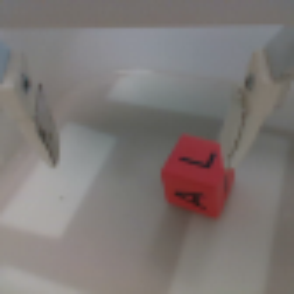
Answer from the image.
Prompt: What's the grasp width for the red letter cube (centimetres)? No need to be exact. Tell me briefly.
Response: Just about 4 centimeters.

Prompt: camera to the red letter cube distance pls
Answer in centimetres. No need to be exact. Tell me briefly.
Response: It's 20 centimeters away.

